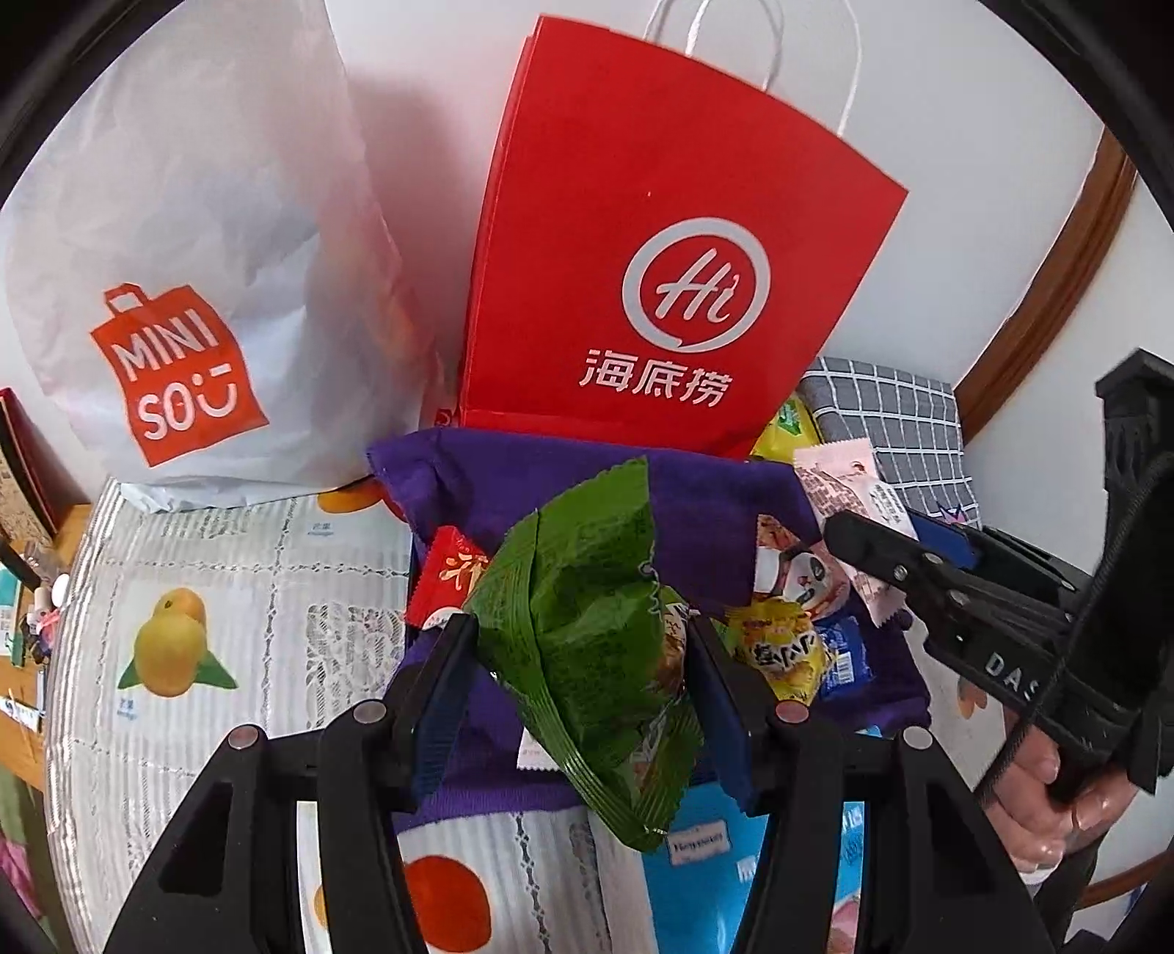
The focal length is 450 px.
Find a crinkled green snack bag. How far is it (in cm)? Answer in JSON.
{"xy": [580, 627], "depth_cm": 9.7}
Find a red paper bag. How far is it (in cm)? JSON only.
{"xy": [679, 236], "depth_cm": 18.6}
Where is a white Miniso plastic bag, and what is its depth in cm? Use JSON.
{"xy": [283, 365], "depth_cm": 16.1}
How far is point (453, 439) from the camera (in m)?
0.260
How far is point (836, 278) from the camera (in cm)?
21.3
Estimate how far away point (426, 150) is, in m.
0.203
